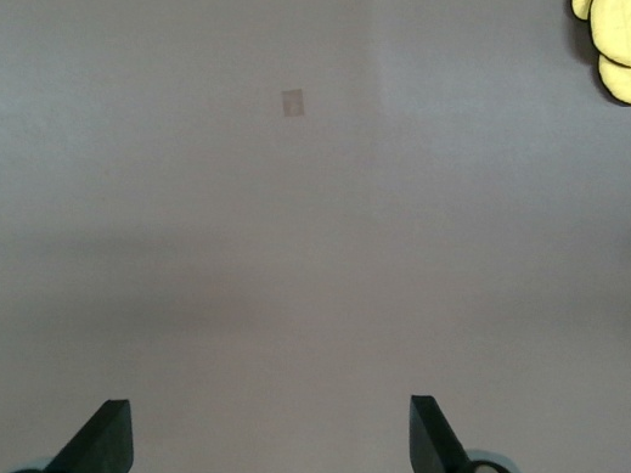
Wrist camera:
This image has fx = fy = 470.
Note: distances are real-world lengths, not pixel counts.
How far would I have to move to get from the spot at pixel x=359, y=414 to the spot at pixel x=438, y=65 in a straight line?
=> approx. 43.6 centimetres
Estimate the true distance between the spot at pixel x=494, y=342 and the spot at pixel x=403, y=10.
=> approx. 41.2 centimetres
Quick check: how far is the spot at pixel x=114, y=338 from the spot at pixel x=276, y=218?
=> approx. 25.3 centimetres
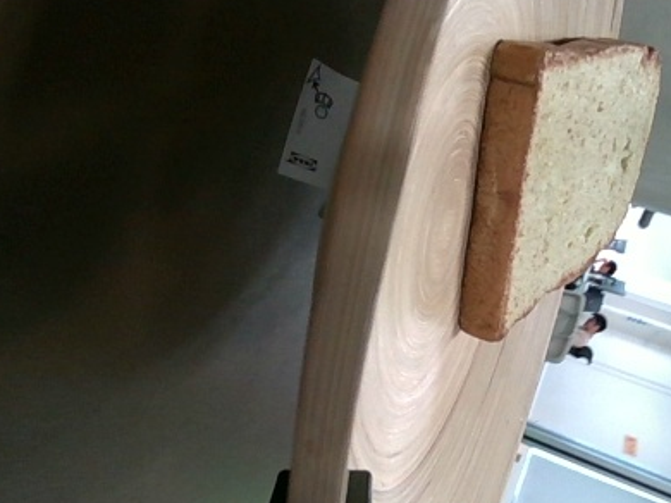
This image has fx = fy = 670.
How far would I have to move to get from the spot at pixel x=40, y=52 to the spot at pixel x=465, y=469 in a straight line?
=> approx. 20.9 centimetres
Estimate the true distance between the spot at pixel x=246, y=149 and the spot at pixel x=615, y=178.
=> approx. 14.0 centimetres
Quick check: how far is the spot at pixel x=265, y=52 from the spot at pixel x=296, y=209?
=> approx. 6.0 centimetres
